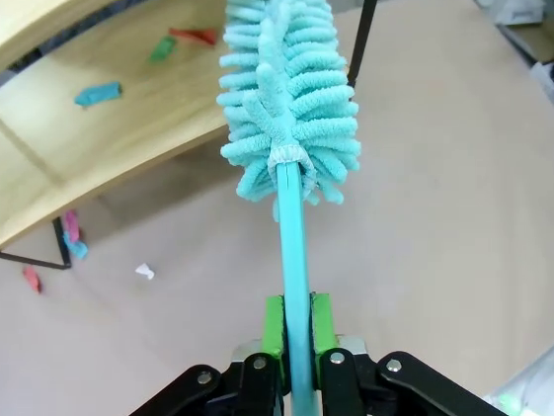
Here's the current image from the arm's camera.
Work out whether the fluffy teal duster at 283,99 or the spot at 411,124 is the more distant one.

the spot at 411,124

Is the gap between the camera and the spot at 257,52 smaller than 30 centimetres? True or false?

true

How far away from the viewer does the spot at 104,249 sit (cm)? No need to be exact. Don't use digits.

forty-four centimetres

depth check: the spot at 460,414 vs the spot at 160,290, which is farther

the spot at 160,290

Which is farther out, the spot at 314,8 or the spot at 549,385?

the spot at 549,385

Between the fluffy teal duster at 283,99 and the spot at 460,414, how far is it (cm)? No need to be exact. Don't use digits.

twelve centimetres

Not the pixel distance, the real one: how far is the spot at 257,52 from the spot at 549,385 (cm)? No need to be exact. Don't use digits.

sixty-nine centimetres

